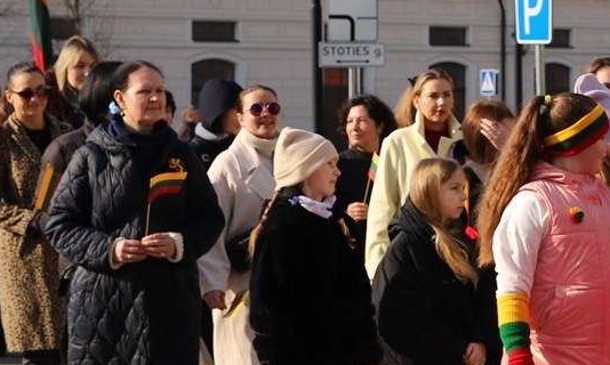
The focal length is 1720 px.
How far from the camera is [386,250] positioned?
727cm

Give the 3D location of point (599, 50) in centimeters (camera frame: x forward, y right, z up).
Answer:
(5255, 888, 397)

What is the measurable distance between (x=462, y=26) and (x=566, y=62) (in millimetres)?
3594

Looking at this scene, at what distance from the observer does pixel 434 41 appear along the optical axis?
5058 cm

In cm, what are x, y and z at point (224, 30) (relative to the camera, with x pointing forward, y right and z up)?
(4808, -225, 424)

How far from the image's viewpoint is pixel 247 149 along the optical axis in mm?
8484

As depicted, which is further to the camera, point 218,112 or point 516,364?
point 218,112

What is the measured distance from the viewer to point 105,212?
7.34 m

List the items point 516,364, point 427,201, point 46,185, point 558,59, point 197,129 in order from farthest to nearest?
point 558,59, point 197,129, point 46,185, point 427,201, point 516,364

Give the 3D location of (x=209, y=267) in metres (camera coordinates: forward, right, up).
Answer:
(7.98, -0.44, -0.40)

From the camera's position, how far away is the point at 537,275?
5.82 metres

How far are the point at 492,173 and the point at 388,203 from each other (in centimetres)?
223

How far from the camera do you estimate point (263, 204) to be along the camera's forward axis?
8394 millimetres

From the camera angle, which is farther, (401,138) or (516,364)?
(401,138)

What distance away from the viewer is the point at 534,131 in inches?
232

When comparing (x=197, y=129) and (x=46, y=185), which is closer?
(x=46, y=185)

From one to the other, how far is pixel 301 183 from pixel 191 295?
1.07 meters

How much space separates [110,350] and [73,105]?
283cm

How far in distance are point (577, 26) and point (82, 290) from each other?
46.0 meters

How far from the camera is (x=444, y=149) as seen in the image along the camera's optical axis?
855 centimetres

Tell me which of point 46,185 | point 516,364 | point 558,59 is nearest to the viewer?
point 516,364

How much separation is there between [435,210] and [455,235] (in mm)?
193

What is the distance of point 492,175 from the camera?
6.00 meters
